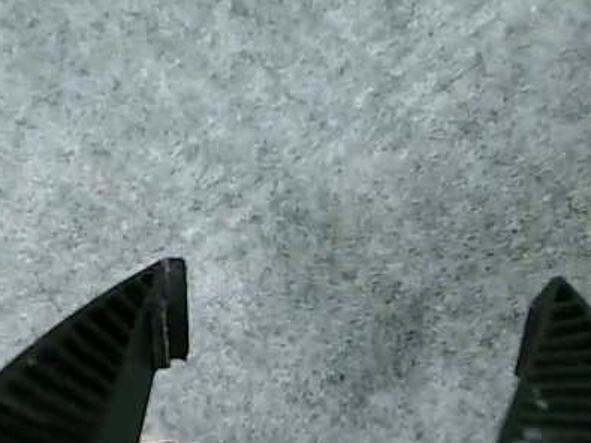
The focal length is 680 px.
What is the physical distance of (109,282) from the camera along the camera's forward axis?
0.167 m

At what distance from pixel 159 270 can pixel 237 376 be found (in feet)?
0.203

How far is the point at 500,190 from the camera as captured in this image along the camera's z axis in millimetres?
167

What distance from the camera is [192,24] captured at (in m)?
0.145

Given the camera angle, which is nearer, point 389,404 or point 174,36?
point 174,36

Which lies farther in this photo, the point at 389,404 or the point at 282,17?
the point at 389,404

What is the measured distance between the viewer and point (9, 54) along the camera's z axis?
0.469ft

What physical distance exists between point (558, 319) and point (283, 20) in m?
0.080

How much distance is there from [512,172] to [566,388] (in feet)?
0.241

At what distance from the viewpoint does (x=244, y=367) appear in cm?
17.7

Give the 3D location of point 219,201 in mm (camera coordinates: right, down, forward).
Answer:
(-18, -5, 161)

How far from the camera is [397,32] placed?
0.493 feet

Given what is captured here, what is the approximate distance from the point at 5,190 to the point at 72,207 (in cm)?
1.6

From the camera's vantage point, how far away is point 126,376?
103mm

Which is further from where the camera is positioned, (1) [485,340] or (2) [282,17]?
(1) [485,340]

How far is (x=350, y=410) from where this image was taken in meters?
0.185

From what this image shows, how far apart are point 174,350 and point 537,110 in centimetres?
9.7

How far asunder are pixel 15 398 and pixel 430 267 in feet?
0.356

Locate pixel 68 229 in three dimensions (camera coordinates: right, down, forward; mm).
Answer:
(-55, 2, 160)

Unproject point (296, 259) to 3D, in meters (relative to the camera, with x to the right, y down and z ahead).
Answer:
(0.000, 0.009, 0.168)

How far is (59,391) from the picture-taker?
3.71 inches
